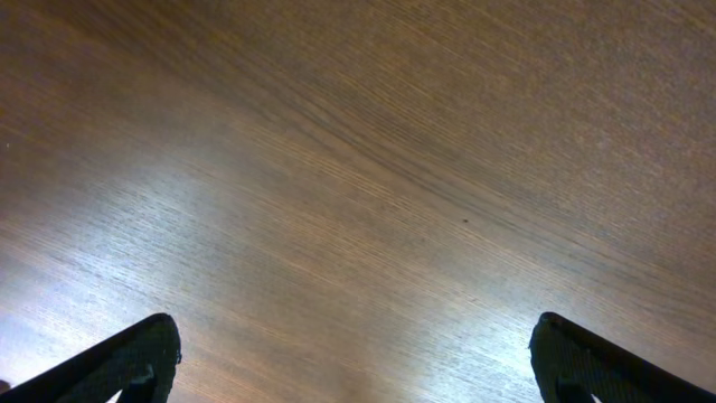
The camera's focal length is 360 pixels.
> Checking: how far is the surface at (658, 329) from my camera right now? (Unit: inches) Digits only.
11.5
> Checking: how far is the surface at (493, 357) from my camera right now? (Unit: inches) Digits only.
12.4
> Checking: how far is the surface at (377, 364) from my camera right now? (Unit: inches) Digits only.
12.9
